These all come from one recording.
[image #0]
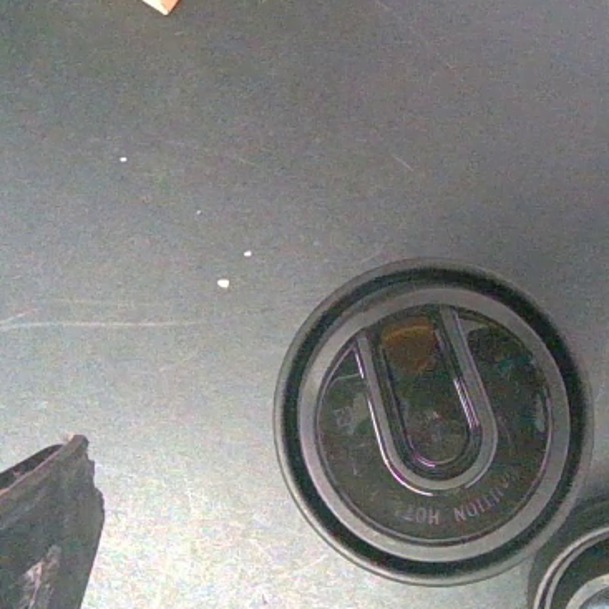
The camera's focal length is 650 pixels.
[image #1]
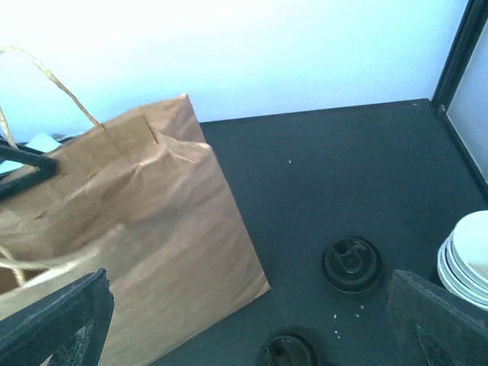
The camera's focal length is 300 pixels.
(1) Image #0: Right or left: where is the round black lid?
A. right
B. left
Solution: A.
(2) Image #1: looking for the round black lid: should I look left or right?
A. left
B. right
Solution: B.
